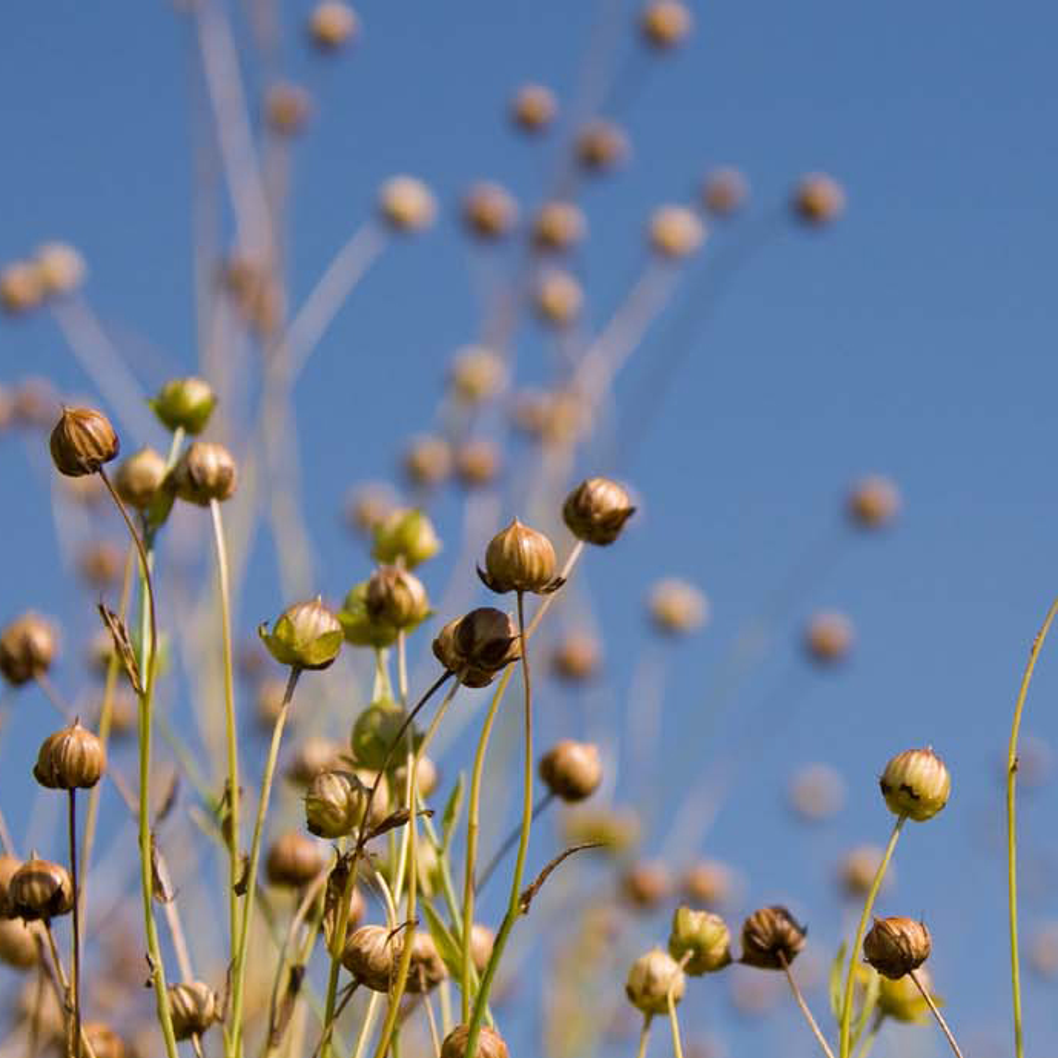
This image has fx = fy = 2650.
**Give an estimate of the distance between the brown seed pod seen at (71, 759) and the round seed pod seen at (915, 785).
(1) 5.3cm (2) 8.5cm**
2

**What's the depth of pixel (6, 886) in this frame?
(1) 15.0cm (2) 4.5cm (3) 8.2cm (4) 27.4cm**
4

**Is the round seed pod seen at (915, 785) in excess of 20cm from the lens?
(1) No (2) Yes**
2

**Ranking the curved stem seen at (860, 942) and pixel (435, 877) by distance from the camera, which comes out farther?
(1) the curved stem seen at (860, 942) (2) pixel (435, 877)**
2

